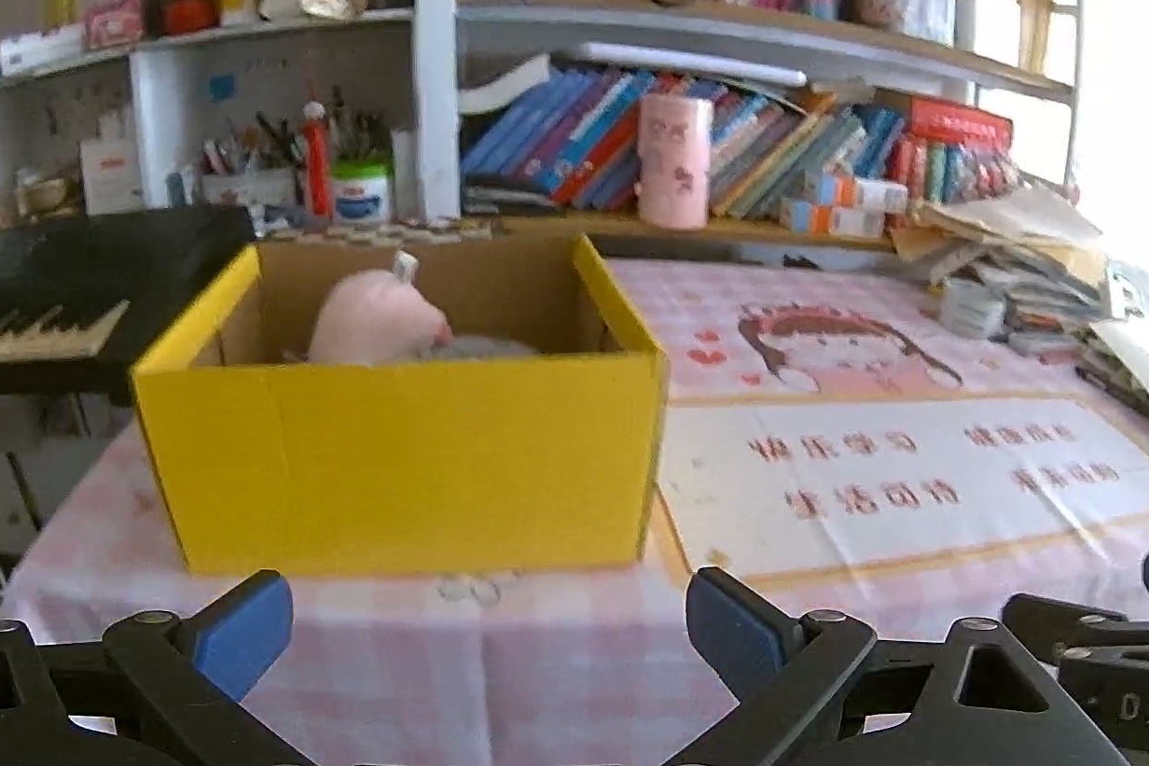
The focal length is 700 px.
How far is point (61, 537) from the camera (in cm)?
35.3
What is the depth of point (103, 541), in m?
0.353
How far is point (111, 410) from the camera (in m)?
1.011
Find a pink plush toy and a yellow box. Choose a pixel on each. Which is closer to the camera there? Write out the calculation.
Pink plush toy: pixel (377, 319), depth ≈ 39.7 cm
Yellow box: pixel (283, 466), depth ≈ 30.1 cm
Comparison: 30.1 < 39.7
Closer to the camera: yellow box
